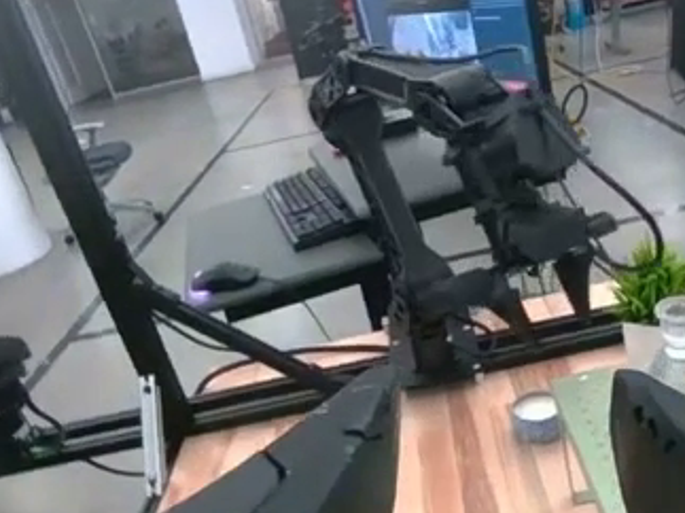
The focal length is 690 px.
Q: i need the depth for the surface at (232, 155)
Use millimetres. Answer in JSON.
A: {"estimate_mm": 5221}
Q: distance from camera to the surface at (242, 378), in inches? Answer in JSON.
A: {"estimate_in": 42.3}
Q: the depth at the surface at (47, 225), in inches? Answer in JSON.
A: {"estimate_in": 201.4}
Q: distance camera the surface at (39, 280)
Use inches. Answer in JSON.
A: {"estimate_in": 180.4}
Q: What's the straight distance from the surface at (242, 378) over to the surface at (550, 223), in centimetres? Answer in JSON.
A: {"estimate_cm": 59.7}
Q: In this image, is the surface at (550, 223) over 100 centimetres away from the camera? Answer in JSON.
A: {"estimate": false}
